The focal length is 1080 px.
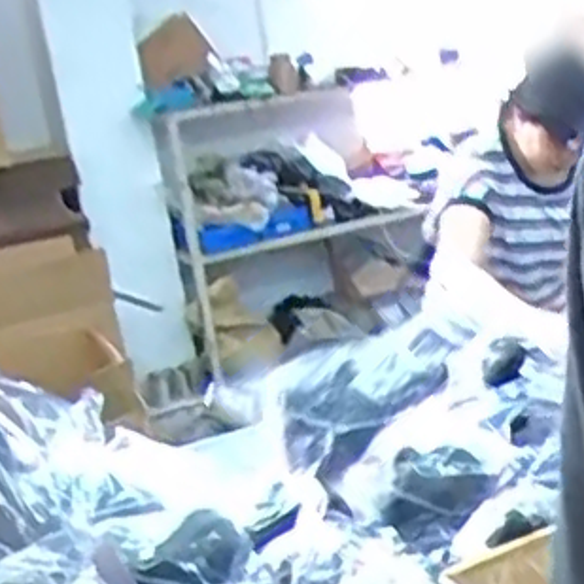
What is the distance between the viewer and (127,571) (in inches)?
45.25

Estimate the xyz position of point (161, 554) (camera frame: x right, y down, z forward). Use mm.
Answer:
(-139, 282, 1167)

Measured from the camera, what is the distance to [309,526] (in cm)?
124.5

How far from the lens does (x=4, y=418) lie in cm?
122.3

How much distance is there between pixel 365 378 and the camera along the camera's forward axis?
54.58 inches

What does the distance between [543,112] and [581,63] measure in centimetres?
16.2

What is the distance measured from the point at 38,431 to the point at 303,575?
1.127 ft

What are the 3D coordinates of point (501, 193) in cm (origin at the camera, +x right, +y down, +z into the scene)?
(40.1, -18.8, 204.2)

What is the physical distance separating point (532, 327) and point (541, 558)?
1077 mm

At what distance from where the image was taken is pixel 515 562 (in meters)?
1.081

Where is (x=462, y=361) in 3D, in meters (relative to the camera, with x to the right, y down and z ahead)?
(0.244, 0.100, 1.529)

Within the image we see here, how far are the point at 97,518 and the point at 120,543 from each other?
0.466ft

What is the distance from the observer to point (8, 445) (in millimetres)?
1190

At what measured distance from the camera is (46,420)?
1271 mm

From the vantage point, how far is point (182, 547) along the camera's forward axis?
3.795 ft

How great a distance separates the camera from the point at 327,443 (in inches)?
52.69
